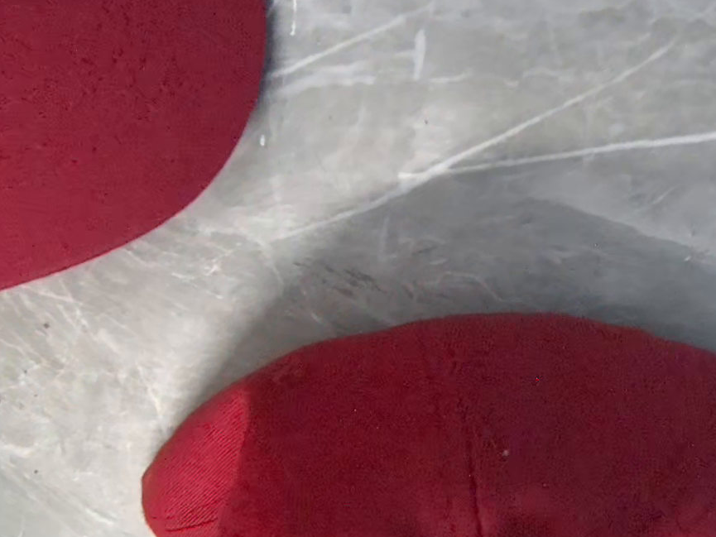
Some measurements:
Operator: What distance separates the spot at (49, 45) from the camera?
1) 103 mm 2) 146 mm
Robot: 2
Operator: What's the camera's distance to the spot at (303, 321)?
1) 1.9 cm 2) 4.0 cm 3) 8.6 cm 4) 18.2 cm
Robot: 4
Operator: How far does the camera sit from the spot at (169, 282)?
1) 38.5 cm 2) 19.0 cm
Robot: 2
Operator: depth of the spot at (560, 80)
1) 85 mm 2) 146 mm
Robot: 2
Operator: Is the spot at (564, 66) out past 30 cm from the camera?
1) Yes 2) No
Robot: 2
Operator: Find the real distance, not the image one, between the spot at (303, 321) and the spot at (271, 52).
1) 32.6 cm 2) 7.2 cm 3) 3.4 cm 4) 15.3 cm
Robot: 2
